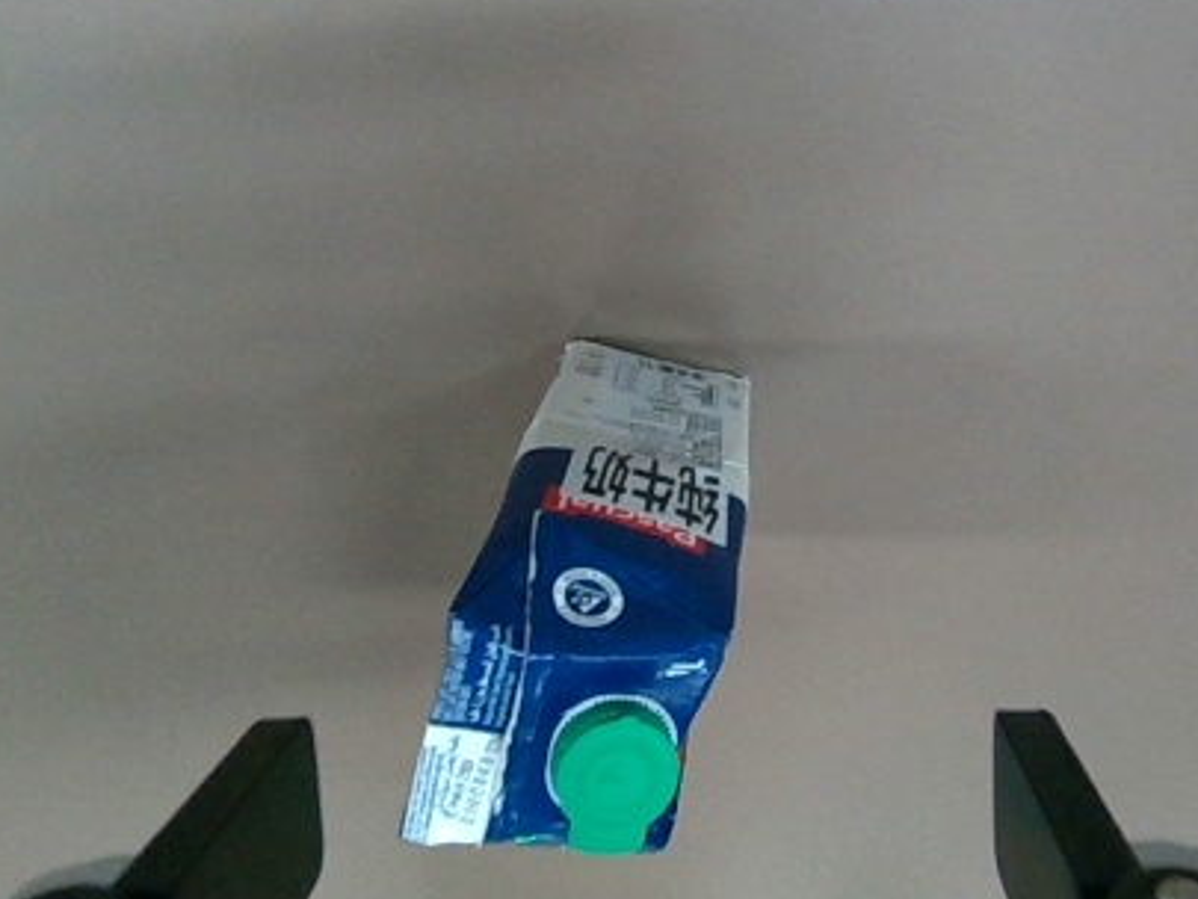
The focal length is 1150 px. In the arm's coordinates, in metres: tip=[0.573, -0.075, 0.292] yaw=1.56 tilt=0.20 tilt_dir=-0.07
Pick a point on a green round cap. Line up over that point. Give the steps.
Green round cap: pixel (616, 755)
Going straight down, the gripper lands at: (703, 228)
Error right in the picture ≈ -0.017 m
Error up in the picture ≈ -0.079 m
Picture right, in the arm's axes = (cos(yaw), sin(yaw)) = (cos(1.56), sin(1.56)) = (0.011, 1.000)
Picture up, in the arm's axes = (-sin(yaw), cos(yaw)) = (-1.000, 0.011)
Move = error right × picture right + error up × picture up = -0.017 × (0.011, 1.000) + (-0.079) × (-1.000, 0.011) = (0.079, -0.018) m
New position = tip + move = (0.573, -0.075) + (0.079, -0.018) = (0.652, -0.093) m
Distance to move = √(0.079² + (-0.018)²) = 0.081 m
Already lined up (within 0.02 m)? 0.081 ≥ 0.02, so no
